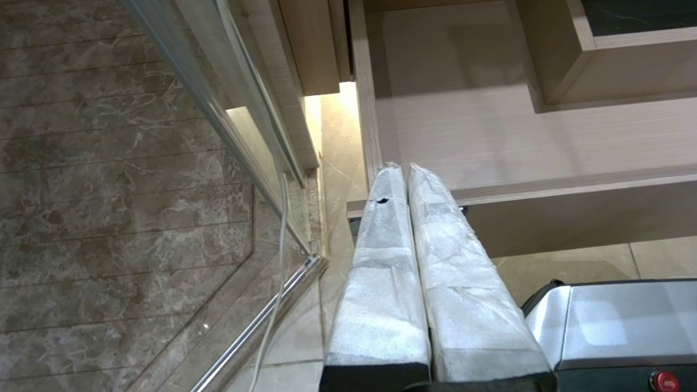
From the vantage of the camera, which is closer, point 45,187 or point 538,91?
point 538,91

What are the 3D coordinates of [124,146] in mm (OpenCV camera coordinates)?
(-462, -101, 880)

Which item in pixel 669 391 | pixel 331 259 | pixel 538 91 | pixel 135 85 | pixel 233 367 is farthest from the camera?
pixel 135 85

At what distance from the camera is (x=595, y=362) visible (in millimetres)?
485

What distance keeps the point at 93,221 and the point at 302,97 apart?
494 mm

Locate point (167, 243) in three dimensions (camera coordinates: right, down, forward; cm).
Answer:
(-34.0, 8.9, 79.3)

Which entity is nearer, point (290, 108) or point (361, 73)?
point (361, 73)

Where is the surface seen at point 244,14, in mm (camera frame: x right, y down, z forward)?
(-109, -188, 442)

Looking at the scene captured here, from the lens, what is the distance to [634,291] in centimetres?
50.7

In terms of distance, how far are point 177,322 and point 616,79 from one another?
775mm

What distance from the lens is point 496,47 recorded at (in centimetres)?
63.0

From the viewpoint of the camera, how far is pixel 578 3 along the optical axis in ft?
1.63

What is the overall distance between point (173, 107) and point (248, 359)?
0.54 meters

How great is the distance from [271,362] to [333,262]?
0.664ft

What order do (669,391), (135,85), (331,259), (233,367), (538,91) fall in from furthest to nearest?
(135,85), (331,259), (233,367), (538,91), (669,391)

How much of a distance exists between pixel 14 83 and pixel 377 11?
83.5 cm

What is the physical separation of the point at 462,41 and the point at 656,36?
9.83 inches

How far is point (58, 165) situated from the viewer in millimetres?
871

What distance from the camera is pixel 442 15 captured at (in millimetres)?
654

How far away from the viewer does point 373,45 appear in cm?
64.0

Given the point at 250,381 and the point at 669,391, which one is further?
the point at 250,381

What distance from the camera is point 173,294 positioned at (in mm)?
753

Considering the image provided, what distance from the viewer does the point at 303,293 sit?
30.12 inches
